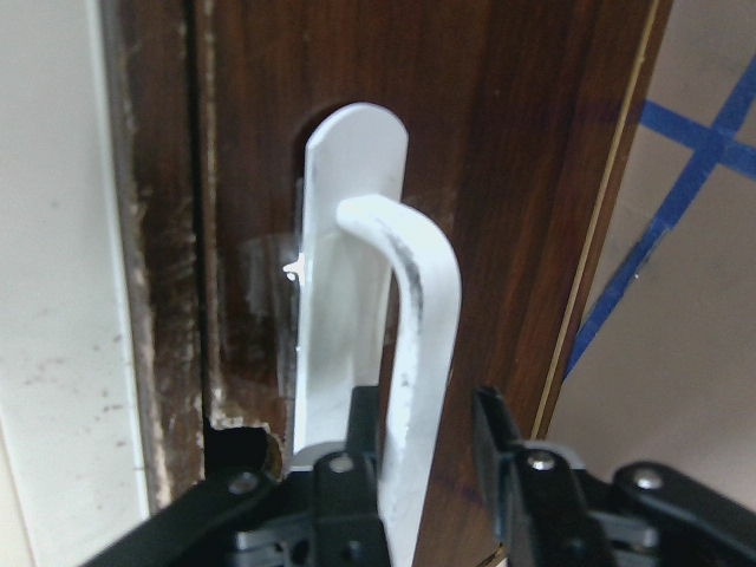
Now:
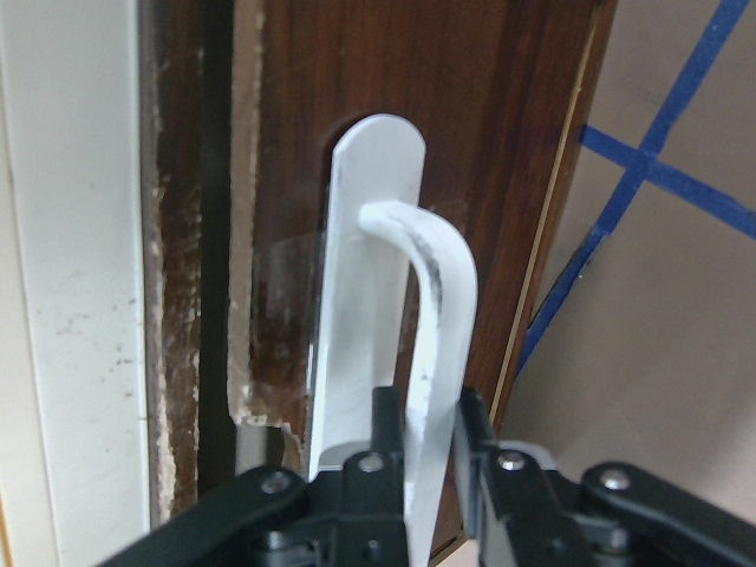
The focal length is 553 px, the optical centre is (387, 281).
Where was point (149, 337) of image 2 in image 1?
[140, 379]
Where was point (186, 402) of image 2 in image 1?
[188, 450]
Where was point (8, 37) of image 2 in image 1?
out of view
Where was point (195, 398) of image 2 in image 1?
[199, 445]
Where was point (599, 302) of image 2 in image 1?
[660, 304]
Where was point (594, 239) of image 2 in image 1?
[654, 233]
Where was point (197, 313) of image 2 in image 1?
[197, 349]
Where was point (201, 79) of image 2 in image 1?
[185, 64]
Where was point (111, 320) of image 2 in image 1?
[92, 362]
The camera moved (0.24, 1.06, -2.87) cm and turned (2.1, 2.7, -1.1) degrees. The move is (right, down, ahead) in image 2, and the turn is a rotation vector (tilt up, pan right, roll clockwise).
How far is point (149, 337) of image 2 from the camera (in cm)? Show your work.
Match in image 1: (140, 379)
Lens distortion: small
With the camera's turn undone = (140, 379) rotated by (-2.1, -2.7, 1.1) degrees = (104, 397)
Shift in y = 397 - 337 = 60 px
Pixels from centre = 397 - 281 = 116 px
Depth = (focal length · move down - pixels from centre · move ahead) / shift = (553 · 1.06 - 116 · (-2.87)) / 60 = (586.18 - (-332.92)) / 60 = 919.1 / 60 = 15.3 cm
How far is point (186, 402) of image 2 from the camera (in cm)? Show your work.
Match in image 1: (188, 450)
Lens distortion: small
With the camera's turn undone = (188, 450) rotated by (-2.1, -2.7, 1.1) degrees = (152, 472)
Shift in y = 472 - 402 = 70 px
Pixels from centre = 472 - 281 = 191 px
Depth = (focal length · move down - pixels from centre · move ahead) / shift = (553 · 1.06 - 191 · (-2.87)) / 70 = (586.18 - (-548.17)) / 70 = 1134.35 / 70 = 16.2 cm
